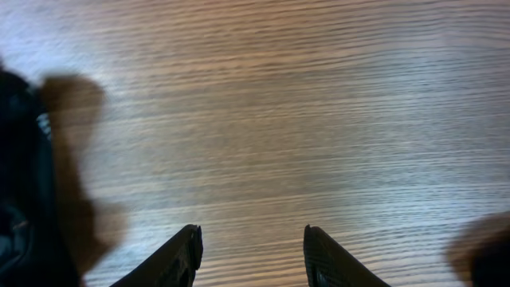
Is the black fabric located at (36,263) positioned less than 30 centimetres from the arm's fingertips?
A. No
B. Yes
B.
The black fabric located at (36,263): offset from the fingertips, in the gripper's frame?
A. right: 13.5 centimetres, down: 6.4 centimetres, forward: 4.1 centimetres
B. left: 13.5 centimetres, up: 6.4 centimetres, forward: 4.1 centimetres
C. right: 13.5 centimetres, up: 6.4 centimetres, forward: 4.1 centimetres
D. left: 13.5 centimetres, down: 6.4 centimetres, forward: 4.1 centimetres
D.
